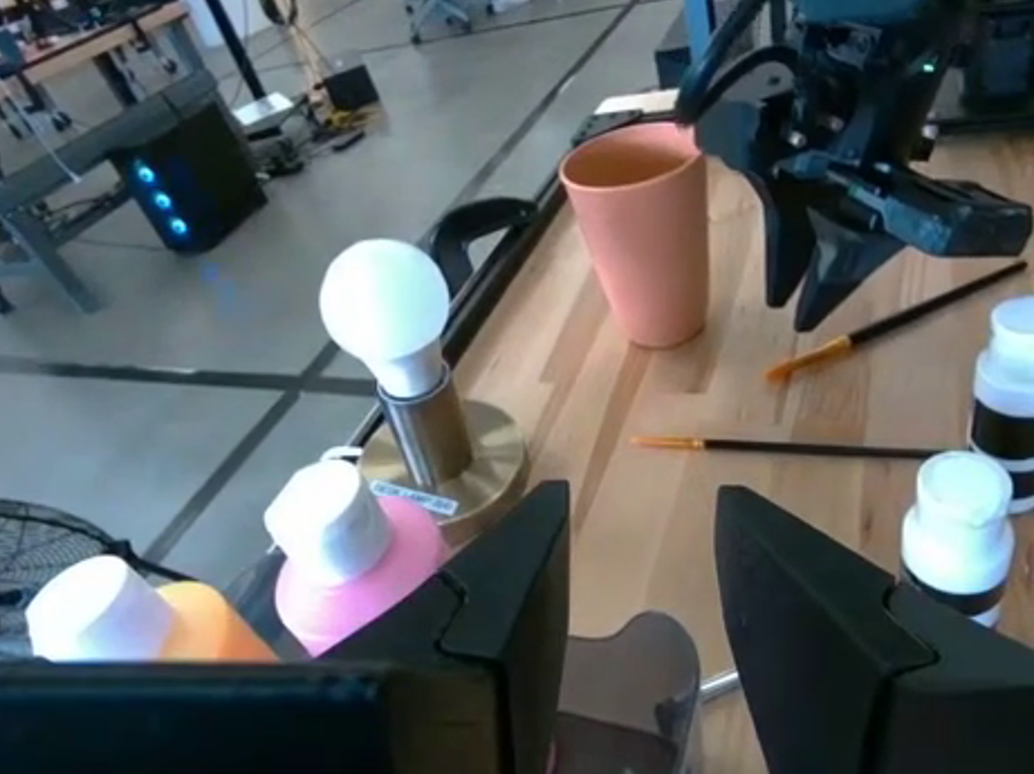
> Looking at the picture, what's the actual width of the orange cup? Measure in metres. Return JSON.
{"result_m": 0.071}
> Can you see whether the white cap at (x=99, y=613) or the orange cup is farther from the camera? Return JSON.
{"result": "orange cup"}
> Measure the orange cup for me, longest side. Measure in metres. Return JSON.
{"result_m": 0.136}
